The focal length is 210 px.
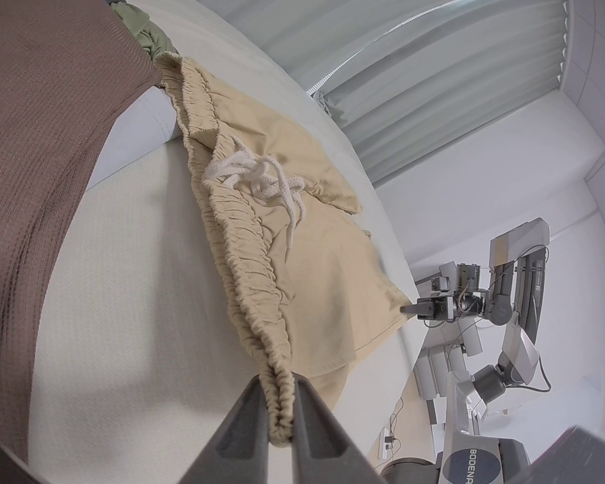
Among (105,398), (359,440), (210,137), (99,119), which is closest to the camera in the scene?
(105,398)

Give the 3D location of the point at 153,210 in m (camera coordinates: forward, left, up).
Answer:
(0.116, 0.093, 0.022)

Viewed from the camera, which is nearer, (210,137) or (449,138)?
(210,137)

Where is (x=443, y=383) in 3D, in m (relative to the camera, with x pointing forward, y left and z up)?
(1.848, -1.610, -1.485)

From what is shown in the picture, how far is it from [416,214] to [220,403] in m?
2.477

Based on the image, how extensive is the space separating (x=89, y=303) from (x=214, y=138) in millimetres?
138

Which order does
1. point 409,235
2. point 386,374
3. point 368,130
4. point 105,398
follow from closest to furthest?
point 105,398 → point 386,374 → point 368,130 → point 409,235

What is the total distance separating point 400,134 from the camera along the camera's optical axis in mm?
1716

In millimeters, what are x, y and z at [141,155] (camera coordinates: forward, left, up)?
(121, 109, 64)

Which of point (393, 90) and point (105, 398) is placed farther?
point (393, 90)

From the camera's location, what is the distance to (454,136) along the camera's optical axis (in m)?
1.790

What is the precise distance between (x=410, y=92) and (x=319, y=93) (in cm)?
68.9

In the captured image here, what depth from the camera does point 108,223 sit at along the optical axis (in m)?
0.089

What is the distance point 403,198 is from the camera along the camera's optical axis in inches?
87.29

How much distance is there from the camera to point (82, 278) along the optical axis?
68 millimetres

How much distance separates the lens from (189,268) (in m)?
0.121

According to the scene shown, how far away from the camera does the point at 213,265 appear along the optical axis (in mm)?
137

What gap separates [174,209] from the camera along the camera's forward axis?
130 mm

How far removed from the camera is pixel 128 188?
0.351ft

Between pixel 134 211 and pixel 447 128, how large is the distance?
2.375m

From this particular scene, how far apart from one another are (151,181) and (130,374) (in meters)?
0.119

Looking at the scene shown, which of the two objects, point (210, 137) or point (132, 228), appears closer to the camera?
point (132, 228)

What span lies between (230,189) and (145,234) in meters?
0.060
